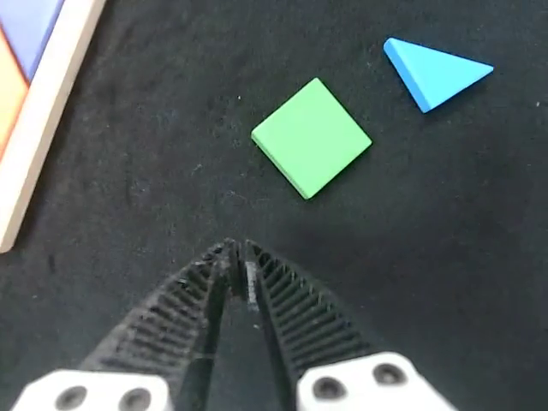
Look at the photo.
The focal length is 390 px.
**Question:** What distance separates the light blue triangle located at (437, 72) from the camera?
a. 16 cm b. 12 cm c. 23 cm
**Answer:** a

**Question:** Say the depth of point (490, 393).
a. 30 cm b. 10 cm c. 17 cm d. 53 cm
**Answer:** c

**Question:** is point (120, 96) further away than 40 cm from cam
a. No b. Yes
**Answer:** a

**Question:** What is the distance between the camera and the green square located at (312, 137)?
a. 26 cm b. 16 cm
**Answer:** b

